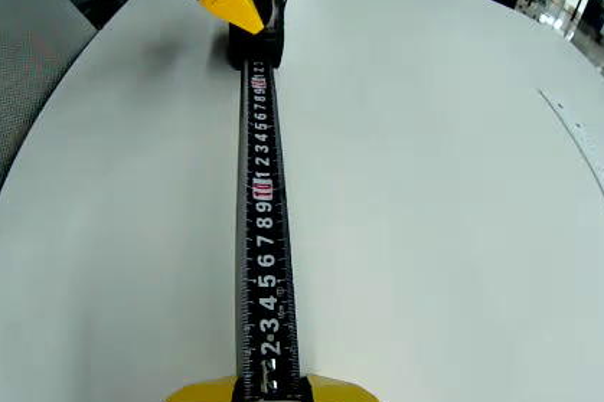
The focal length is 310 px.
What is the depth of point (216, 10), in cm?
17.1
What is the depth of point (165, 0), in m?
0.345
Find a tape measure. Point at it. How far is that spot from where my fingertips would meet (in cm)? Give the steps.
Where the fingertips would meet: at (272, 373), depth ≈ 12.5 cm
Tape measure: at (270, 366), depth ≈ 11.2 cm
Forward = object depth − fingertip depth = 11.2 − 12.5 = -1.3 cm
Right of the fingertips ≈ -0.1 cm
Down from the fingertips ≈ -1.0 cm
Distance = √(forward² + right² + down²) = √((-1.3)² + (-0.1)² + (-1.0)²) = 1.6 cm
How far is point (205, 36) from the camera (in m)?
0.267
